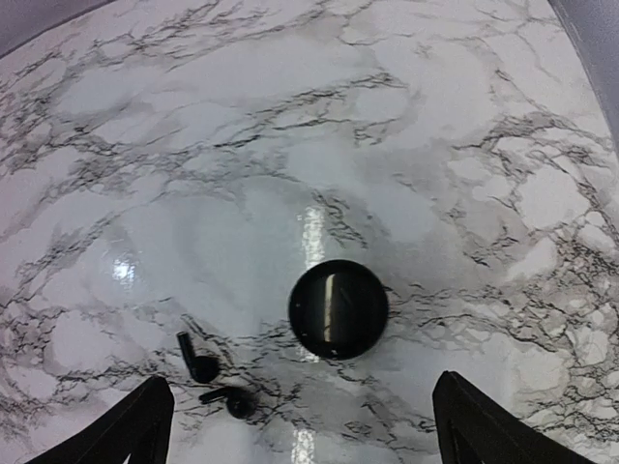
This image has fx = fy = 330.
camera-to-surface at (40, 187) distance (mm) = 228
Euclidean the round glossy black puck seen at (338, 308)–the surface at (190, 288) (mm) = 88
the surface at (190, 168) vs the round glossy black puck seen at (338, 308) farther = surface at (190, 168)
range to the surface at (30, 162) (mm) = 239
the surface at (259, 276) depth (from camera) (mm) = 180
